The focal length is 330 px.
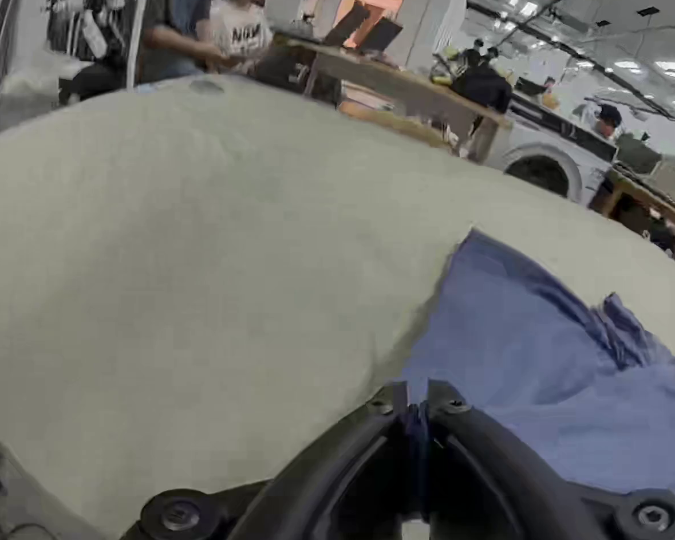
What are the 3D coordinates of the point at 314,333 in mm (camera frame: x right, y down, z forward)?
(-21, 56, 287)

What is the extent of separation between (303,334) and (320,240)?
0.469 feet

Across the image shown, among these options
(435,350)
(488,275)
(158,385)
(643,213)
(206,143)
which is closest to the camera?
(158,385)

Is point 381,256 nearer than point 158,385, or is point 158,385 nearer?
point 158,385

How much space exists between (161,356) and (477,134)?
4.693ft

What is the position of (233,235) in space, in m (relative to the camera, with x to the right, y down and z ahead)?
(-0.119, -0.037, 0.361)

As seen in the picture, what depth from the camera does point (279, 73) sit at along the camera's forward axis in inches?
54.82

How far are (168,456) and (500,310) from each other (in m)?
0.35

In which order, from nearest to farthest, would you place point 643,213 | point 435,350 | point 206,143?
point 435,350
point 206,143
point 643,213

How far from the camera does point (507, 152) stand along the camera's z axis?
1.24 metres

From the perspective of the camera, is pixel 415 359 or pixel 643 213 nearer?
pixel 415 359

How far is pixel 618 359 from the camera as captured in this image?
0.31 meters

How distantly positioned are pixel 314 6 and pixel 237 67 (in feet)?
15.84

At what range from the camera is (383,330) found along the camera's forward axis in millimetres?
307

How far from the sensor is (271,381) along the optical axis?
24.2 cm

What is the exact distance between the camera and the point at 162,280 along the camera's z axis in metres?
0.29

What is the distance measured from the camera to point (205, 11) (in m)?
1.11

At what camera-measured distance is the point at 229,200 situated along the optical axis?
41.2cm

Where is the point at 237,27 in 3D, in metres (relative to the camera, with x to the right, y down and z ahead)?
(-0.634, -1.295, 1.438)

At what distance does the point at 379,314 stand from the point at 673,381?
0.43 meters

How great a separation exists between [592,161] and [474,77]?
0.68m

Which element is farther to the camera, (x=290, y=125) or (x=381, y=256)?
(x=290, y=125)

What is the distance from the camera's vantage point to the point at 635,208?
145.6cm
